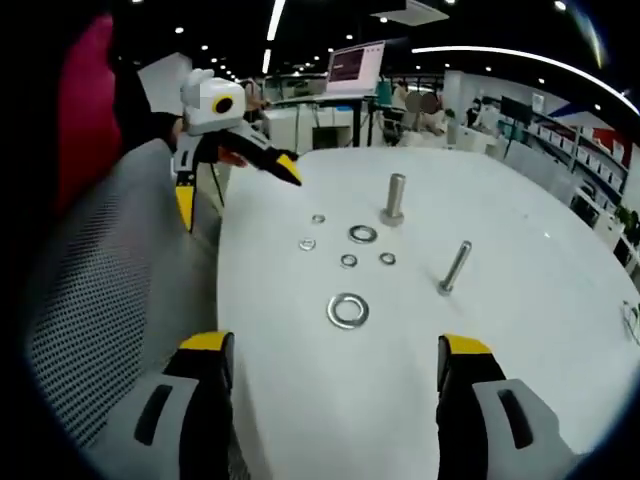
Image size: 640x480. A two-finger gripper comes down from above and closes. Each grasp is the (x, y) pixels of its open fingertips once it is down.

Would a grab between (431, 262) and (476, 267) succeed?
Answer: Yes

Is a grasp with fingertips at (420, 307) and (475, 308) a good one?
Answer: No

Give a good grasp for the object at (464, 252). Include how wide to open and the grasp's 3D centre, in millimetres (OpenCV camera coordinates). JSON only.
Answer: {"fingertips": [[435, 253], [476, 284]], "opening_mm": 52, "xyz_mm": [120, 22, 171]}

